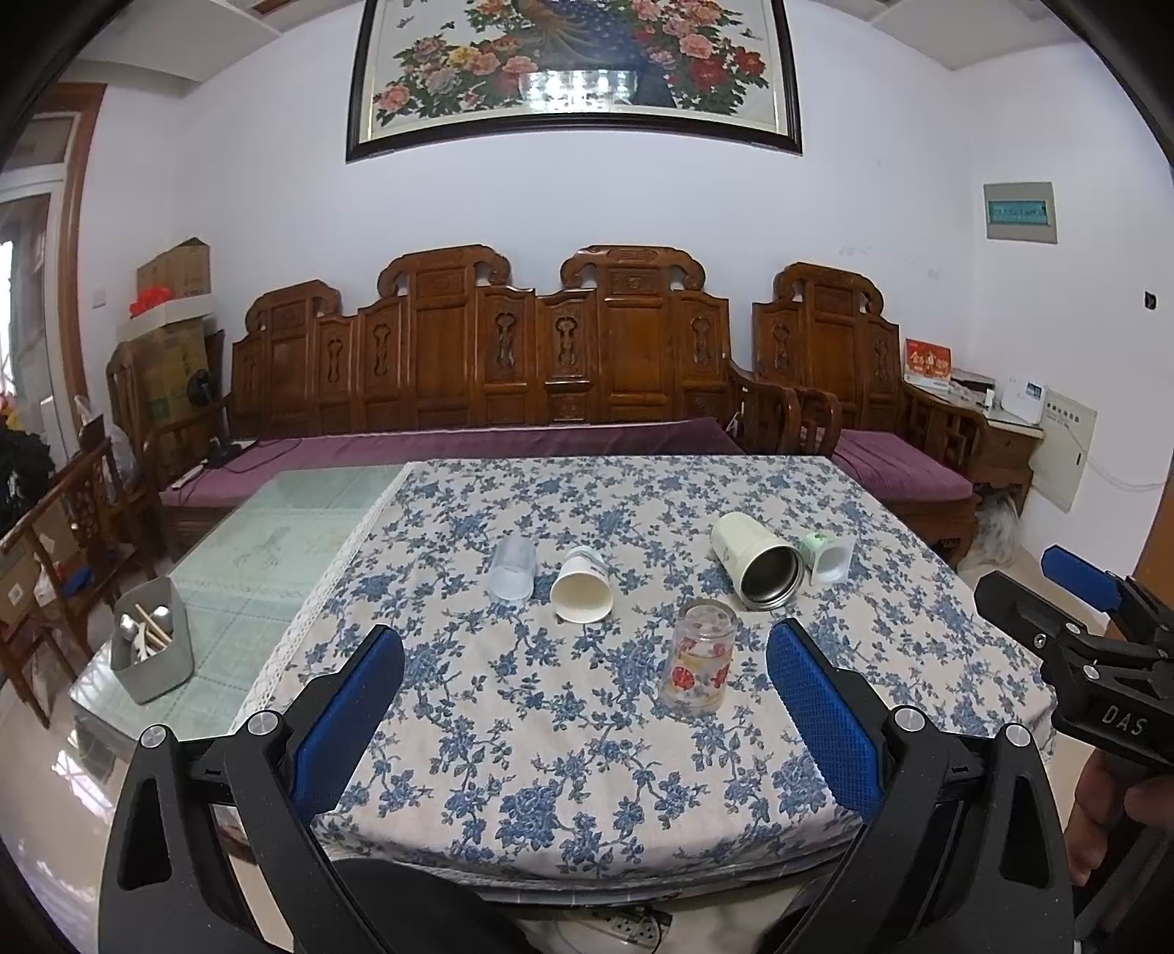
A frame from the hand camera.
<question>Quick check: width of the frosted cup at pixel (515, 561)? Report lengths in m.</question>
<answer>0.05</answer>
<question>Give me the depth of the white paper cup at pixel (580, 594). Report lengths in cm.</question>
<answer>50</answer>
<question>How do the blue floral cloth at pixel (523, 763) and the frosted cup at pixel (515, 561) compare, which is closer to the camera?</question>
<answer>blue floral cloth</answer>
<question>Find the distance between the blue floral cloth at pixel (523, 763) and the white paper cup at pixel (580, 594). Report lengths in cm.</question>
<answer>21</answer>
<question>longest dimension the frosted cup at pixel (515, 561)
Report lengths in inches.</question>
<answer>4</answer>
